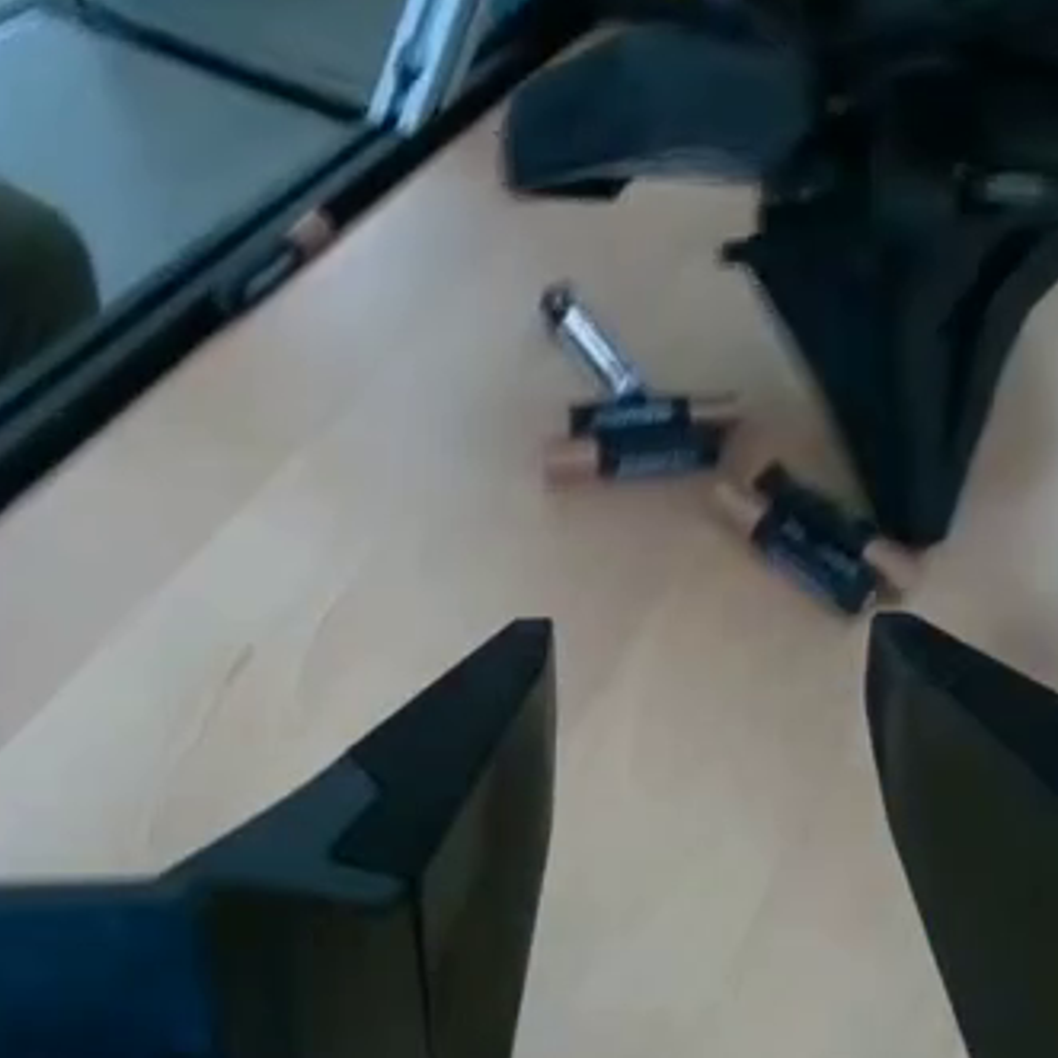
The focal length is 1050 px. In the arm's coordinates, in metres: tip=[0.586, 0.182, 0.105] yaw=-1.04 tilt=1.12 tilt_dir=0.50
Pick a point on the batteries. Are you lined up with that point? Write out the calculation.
Batteries: at (653, 433)
Going straight down, the gripper lands at: (642, 1002)
Offset right in the picture ≈ 0.003 m
Offset up in the picture ≈ 0.126 m
Picture right, in the arm's axes = (cos(yaw), sin(yaw)) = (cos(-1.04), sin(-1.04)) = (0.506, -0.862)
Picture up, in the arm's axes = (-sin(yaw), cos(yaw)) = (0.862, 0.506)
Move = offset right × picture right + offset up × picture up = 0.003 × (0.506, -0.862) + 0.126 × (0.862, 0.506) = (0.110, 0.061) m
Goal = tip + move = (0.586, 0.182) + (0.110, 0.061) = (0.696, 0.243) m
Length of the move = √(0.110² + 0.061²) = 0.126 m
Lined up (within 0.02 m)? 0.126 ≥ 0.02, so no
